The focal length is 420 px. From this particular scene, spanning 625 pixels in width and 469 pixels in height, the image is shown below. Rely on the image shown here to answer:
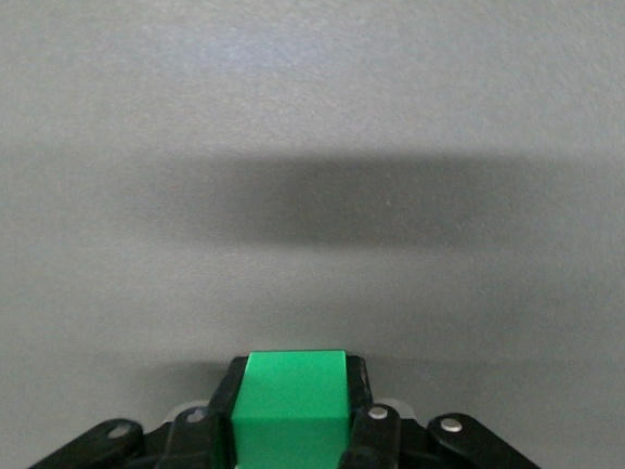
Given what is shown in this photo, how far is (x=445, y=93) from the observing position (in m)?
0.13

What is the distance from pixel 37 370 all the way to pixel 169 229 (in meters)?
0.08

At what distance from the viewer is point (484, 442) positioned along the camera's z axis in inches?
3.94

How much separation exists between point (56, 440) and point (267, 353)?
0.303ft

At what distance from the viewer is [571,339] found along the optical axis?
0.14 meters

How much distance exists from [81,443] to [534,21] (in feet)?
0.55

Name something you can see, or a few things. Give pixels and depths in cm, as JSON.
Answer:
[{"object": "green cube", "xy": [293, 413], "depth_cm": 12.4}]

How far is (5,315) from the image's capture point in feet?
0.49

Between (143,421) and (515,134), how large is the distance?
16.7 centimetres

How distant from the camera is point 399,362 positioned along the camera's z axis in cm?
15.0

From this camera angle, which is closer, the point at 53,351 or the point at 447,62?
the point at 447,62

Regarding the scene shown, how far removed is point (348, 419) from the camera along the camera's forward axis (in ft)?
0.40

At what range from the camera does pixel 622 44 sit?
12.1 centimetres

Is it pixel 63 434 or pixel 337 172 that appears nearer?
pixel 337 172

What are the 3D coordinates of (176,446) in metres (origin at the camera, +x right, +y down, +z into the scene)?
(-0.033, 0.051, 0.100)

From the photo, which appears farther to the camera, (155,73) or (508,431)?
(508,431)

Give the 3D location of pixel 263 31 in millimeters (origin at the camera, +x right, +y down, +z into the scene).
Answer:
(-14, -59, 124)

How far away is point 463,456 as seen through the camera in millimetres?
95
